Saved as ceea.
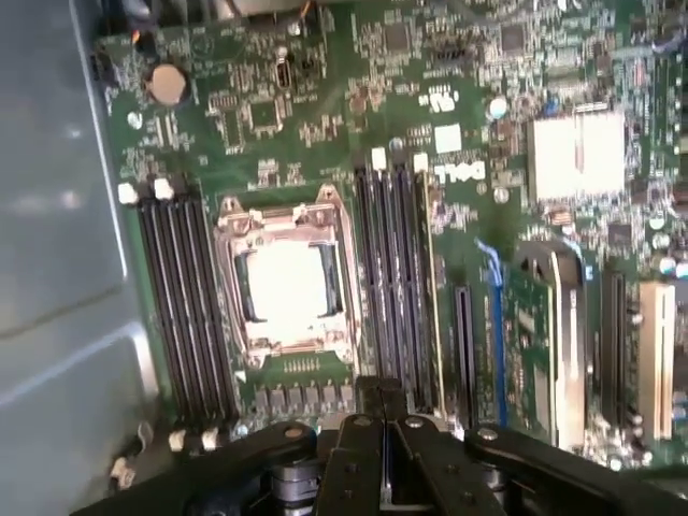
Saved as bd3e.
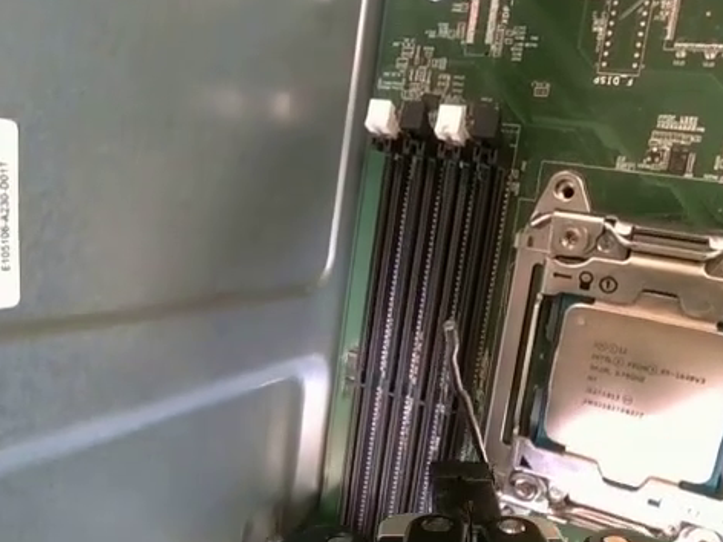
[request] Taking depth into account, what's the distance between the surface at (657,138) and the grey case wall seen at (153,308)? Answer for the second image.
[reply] 125 millimeters
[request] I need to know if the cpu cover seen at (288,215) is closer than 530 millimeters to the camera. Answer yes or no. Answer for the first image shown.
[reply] yes
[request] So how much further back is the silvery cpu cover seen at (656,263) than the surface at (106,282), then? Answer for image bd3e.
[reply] 22 millimeters
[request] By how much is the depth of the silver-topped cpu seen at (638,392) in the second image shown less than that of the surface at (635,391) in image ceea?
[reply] 98 millimeters
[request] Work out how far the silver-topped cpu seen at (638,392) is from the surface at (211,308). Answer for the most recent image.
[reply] 106 millimeters
